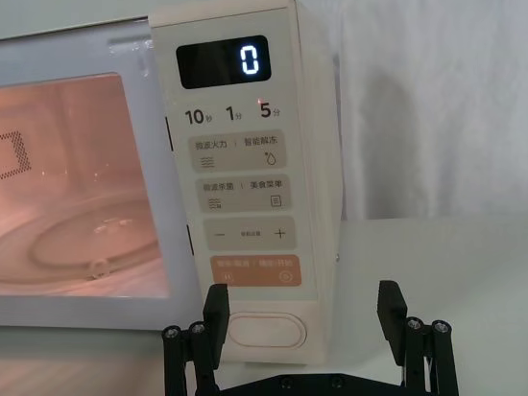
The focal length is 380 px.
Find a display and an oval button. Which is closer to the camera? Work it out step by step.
Display: at (235, 60), depth ≈ 20.5 cm
Oval button: at (251, 329), depth ≈ 25.6 cm
Depths: 20.5 < 25.6
Answer: display
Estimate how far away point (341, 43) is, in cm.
51.8
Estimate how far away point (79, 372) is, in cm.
29.2
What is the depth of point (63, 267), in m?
0.343
